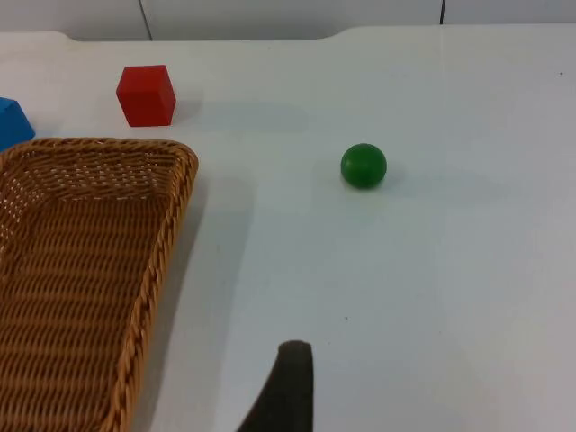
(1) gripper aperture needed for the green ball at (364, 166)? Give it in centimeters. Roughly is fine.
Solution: Around 4 cm across.
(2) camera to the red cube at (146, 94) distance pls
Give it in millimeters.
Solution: About 597 mm from the camera.
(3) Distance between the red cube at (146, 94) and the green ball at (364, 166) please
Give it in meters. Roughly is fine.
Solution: 0.25 m or so.
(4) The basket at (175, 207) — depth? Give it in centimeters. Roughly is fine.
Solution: 46 cm from the camera.
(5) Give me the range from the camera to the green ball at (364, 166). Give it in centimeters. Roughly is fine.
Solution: It's 52 cm away.
